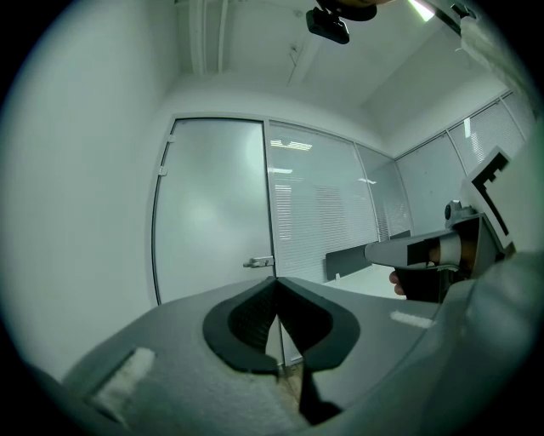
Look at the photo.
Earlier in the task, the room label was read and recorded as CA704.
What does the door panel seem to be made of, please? Frosted glass
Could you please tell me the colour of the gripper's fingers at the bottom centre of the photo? Black or dark grey
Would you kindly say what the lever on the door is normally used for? It is normally used to open and close the door.
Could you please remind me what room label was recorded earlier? The room label recorded earlier was CA704.
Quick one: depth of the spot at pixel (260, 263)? 85.3 centimeters
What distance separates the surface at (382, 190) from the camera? 143.8 centimeters
